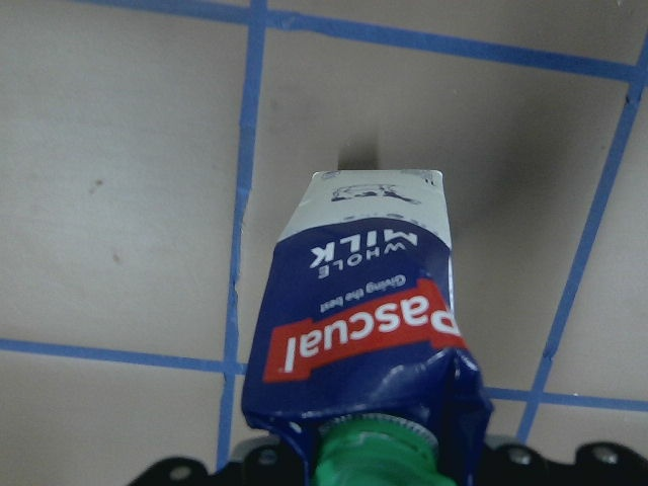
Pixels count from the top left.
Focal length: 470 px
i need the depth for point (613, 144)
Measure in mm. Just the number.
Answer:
301
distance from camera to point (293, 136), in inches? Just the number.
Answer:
11.6
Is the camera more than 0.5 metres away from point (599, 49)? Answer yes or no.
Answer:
no
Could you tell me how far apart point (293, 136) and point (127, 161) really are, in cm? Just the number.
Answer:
10.7
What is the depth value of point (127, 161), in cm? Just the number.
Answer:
29.7
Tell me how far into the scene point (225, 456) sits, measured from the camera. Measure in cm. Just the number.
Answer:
37.9
